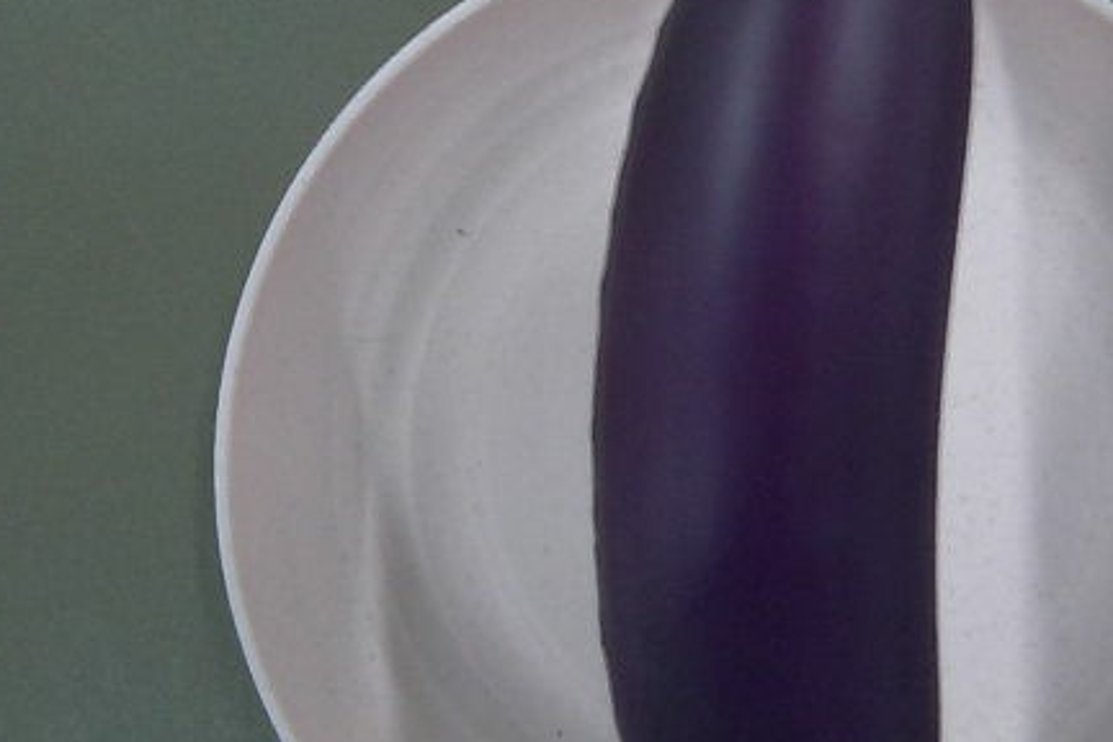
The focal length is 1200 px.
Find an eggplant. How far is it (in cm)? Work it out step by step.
Location: (779, 261)
Edges: (601, 311), (943, 327)
Size in pixels = √((943 - 601)² + (327 - 311)²) = 342 px
Actual size ≈ 5.3 cm
Depth = focal length × actual size / size in pixels = 1200 × 5.3 / 342 = 18.6 cm
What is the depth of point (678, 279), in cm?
17.6
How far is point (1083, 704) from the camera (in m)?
0.22
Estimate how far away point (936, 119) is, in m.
0.19
